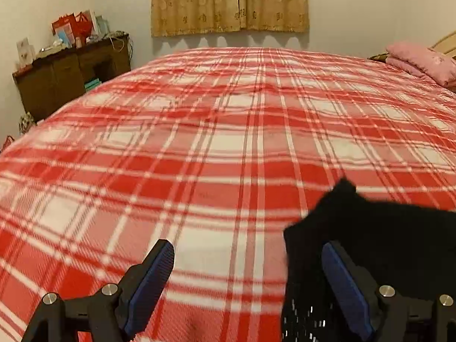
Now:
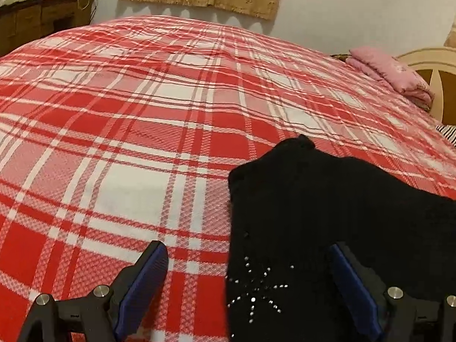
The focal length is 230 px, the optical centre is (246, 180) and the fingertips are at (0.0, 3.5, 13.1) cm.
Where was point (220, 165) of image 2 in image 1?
[275, 219]
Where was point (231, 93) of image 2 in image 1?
[279, 137]
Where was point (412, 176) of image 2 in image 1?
out of view
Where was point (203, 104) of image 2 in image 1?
[255, 155]
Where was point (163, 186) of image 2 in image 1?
[229, 244]
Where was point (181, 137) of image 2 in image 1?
[239, 194]
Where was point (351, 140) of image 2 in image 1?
[397, 163]
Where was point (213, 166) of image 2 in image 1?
[269, 220]
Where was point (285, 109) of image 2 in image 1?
[332, 143]
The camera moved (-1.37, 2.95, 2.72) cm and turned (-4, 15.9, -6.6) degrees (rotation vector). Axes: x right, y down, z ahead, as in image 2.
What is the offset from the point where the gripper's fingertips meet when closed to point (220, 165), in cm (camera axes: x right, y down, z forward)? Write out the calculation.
In image 1: (275, 219)
Lens distortion: small
Without the rotation = (275, 219) rotated by (4, -15.9, 6.6) degrees = (207, 202)
Shift in y = 202 − 165 = 37 px
Pixels from centre = 202 − 180 = 22 px
Depth = (focal length × move down − pixels from centre × move ahead) / shift = (230 × 2.95 − 22 × 2.72) / 37 = (678.5 − 59.84) / 37 = 618.66 / 37 = 16.7 cm
Right of the camera = (x − centre x) × depth / focal length = (220 − 246) × 16.7 / 230 = -1.9 cm
Down from the camera = (y − centre y) × depth / focal length = (165 − 180) × 16.7 / 230 = -1.1 cm
From the fingertips = (right, down, depth) − fingertips = (-1.9, -1.1, 16.7) − (0.0, 3.5, 13.1) = (-1.9, -4.6, 3.6) cm
Would the fingertips close on that exact spot? no
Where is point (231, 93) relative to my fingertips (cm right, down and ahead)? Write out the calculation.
In image 1: (279, 137)
Lens distortion: too large to triangulate
Depth ≈ 27.8 cm
Right of the camera ≈ -1.9 cm
Down from the camera ≈ -11.1 cm
From the fingertips = (right, down, depth) − fingertips = (-1.9, -11.1, 27.8) − (0.0, 3.5, 13.1) = (-1.9, -14.6, 14.7) cm
Would the fingertips close on that exact spot? no
